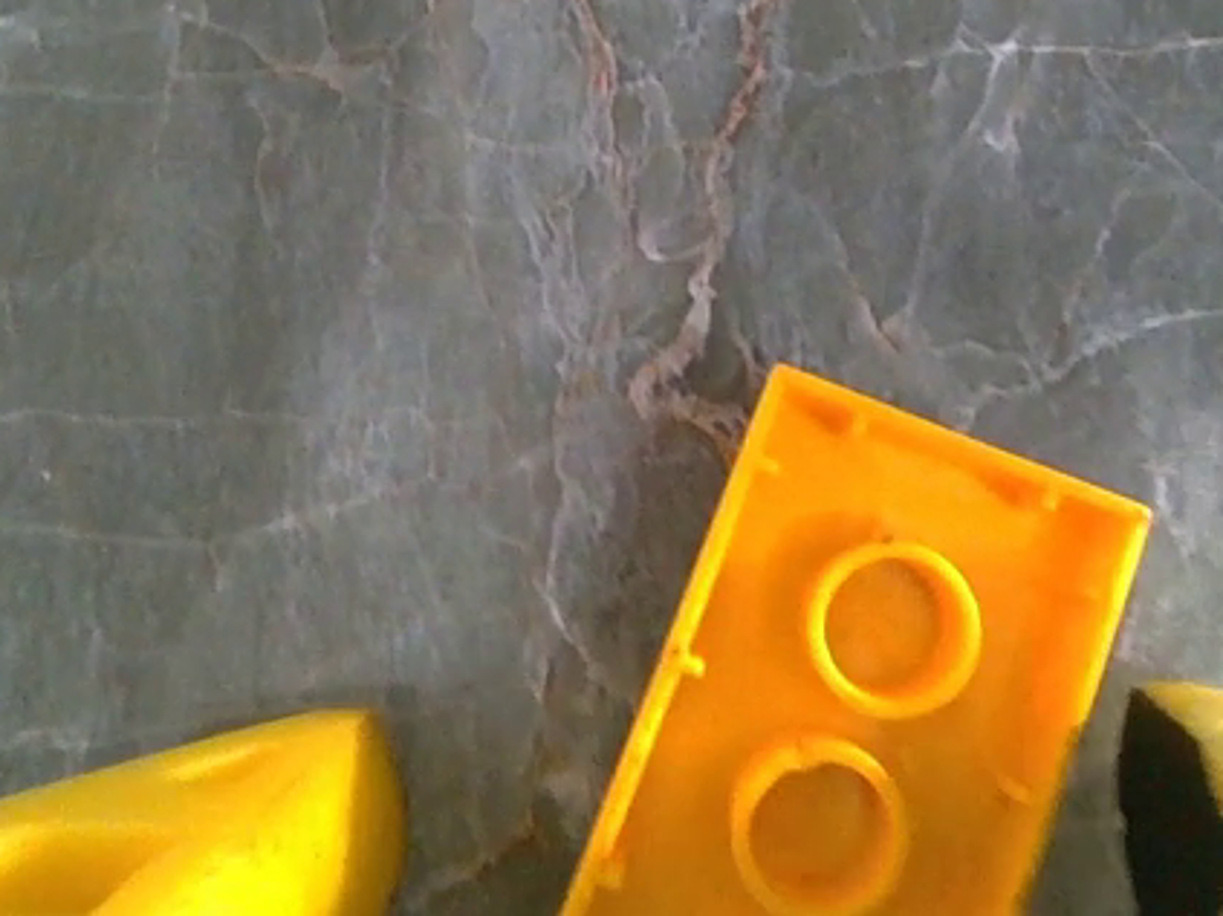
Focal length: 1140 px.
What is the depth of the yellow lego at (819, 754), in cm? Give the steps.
Actual span: about 3.2 cm
Edges: (649, 689), (1043, 839)
Span in pixels = sqrt((1043 - 649)^2 + (839 - 689)^2) = 422 px
Distance = focal length * actual span / span in pixels = 1140 * 3.2 / 422 = 8.6 cm
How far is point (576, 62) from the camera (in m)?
0.106
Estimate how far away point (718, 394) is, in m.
0.101
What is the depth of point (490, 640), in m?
0.097
